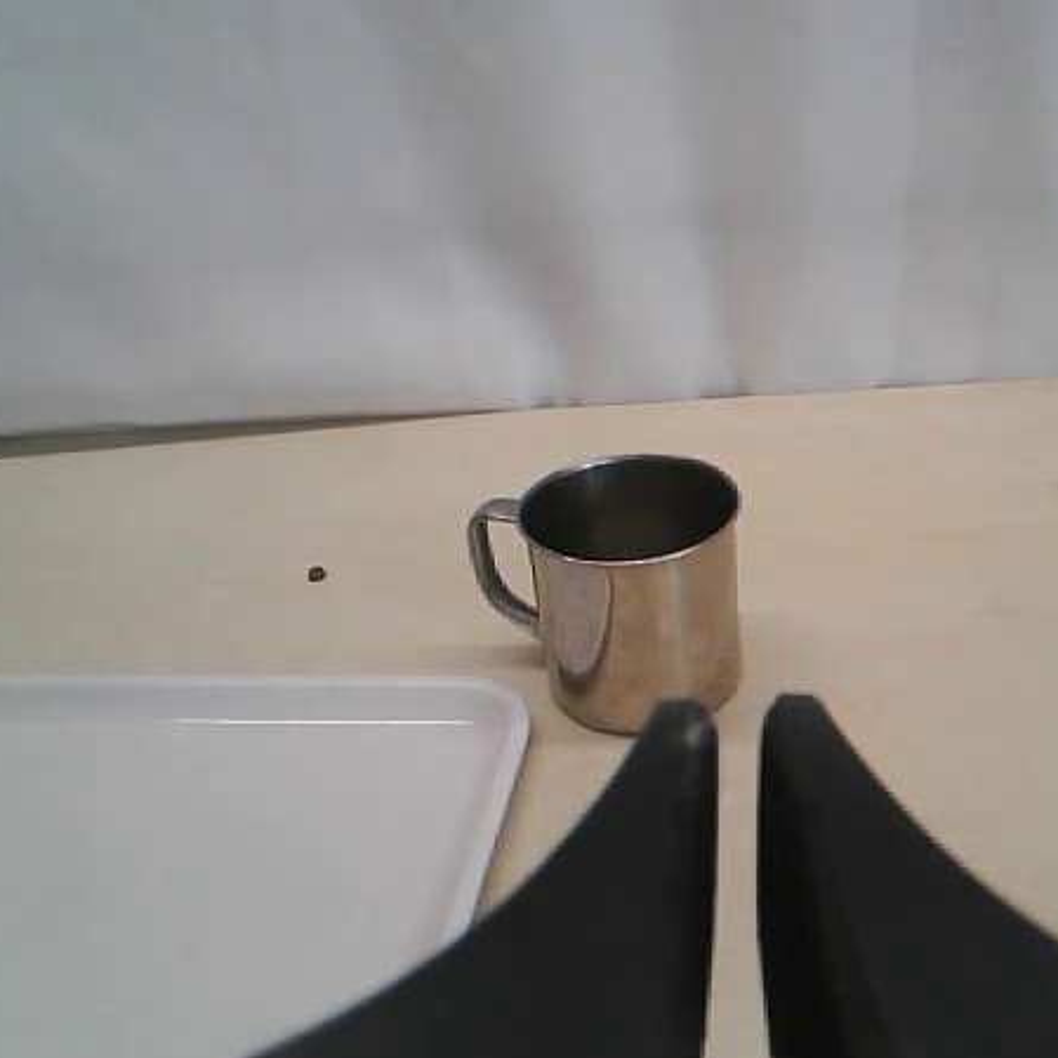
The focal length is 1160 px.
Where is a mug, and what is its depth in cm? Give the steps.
Pixel: (630, 536)
Endpoints: (602, 458), (606, 729)
Apparent size = sqrt((606 - 602)^2 + (729 - 458)^2) = 271 px
True size ≈ 10.5 cm
Distance = focal length * true size / apparent size = 1160 * 10.5 / 271 = 44.9 cm
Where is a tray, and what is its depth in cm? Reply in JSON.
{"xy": [194, 861], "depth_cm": 39.0}
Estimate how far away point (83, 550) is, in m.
0.581
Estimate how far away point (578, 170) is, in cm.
62.4
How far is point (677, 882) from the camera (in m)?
0.079
